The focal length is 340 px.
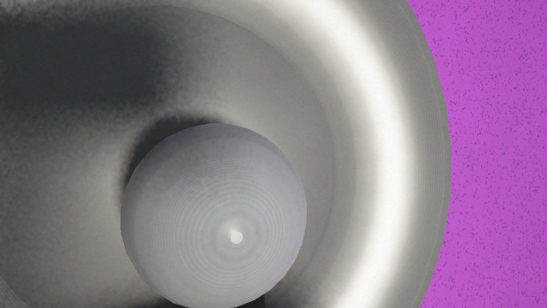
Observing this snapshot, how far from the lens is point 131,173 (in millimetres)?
95

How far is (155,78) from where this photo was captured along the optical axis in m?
0.096

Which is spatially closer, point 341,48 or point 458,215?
point 341,48

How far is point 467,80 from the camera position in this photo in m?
0.137

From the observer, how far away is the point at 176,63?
98mm

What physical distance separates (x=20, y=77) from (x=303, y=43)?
78mm

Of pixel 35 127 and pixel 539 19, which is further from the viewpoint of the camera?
pixel 539 19

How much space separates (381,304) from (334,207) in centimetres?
3.5

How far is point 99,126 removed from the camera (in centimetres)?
9.2

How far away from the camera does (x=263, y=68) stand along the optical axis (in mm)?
106

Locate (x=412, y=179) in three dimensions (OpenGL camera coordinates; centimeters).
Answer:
(4.7, -0.8, -11.4)

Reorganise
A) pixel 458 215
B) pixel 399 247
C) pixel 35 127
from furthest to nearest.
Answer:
pixel 458 215
pixel 399 247
pixel 35 127

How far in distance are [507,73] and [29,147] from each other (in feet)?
0.573

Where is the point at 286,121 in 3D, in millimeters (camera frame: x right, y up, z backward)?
(4, 11, -109)

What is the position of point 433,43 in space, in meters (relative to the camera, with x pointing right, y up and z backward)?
(0.062, 0.042, -0.131)

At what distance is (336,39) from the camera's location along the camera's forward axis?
106 millimetres

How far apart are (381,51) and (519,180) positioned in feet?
0.315

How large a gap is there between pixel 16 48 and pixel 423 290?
138 mm

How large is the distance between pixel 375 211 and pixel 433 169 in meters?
0.024

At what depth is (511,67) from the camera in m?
0.145

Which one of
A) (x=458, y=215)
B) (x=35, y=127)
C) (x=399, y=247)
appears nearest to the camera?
(x=35, y=127)

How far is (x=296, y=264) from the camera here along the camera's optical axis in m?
0.113

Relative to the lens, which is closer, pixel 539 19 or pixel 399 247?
pixel 399 247
